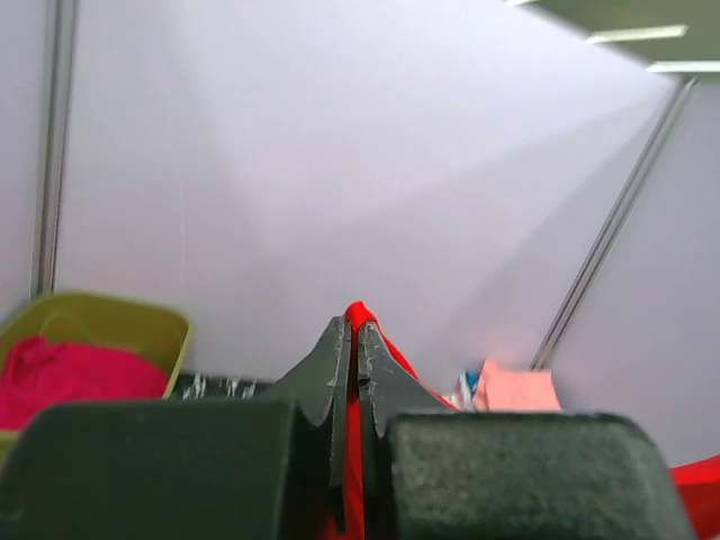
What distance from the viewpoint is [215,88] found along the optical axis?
0.749 metres

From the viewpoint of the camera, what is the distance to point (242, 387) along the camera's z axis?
986mm

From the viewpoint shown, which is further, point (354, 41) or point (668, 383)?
point (668, 383)

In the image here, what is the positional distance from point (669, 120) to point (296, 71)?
0.834m

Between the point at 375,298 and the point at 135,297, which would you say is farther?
the point at 375,298

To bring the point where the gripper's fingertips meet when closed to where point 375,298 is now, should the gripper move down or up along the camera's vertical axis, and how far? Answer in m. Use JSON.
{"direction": "down", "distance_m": 0.037}

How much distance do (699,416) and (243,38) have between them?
1079mm

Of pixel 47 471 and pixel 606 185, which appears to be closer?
pixel 47 471

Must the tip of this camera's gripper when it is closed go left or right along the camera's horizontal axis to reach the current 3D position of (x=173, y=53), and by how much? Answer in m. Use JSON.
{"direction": "left", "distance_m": 0.307}

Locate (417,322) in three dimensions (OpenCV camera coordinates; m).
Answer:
(0.138, 0.118, 1.078)

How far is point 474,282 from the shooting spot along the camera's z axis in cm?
106.7

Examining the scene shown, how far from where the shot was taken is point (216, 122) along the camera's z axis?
0.773m

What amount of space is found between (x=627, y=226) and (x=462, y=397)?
575 millimetres

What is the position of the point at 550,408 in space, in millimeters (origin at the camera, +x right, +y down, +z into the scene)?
(455, 325, 1049)

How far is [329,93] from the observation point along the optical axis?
0.797 m

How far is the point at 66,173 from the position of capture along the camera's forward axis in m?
0.753

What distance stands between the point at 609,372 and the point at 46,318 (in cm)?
119.4

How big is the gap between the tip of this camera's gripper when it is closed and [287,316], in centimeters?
85.5

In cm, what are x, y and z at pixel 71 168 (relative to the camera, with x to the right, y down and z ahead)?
(-50.2, -18.3, 75.0)

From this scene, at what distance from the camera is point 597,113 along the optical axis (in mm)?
941

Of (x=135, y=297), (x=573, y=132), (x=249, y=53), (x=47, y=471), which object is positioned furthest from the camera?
(x=573, y=132)

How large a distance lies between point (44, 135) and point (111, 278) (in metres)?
0.279

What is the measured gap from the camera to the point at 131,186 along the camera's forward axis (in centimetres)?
78.6

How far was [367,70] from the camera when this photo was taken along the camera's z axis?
31.23 inches

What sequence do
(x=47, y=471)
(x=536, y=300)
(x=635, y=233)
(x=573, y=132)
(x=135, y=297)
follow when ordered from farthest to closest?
(x=536, y=300)
(x=635, y=233)
(x=573, y=132)
(x=135, y=297)
(x=47, y=471)

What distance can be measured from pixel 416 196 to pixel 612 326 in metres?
0.572

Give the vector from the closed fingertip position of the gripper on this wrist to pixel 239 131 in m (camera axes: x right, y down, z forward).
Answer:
(-0.219, -0.278, 0.639)
